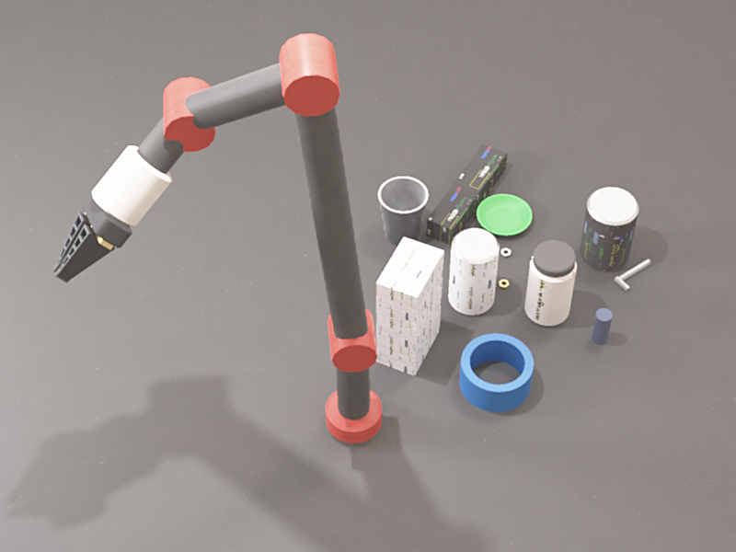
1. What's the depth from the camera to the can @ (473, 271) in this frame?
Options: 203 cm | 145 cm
203 cm
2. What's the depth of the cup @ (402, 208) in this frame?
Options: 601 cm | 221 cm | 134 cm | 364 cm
221 cm
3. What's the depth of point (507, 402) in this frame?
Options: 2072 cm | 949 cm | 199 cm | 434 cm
199 cm
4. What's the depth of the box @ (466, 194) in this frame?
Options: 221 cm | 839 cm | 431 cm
221 cm
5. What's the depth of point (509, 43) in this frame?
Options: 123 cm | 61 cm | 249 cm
249 cm
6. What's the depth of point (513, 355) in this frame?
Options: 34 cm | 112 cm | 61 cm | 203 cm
203 cm
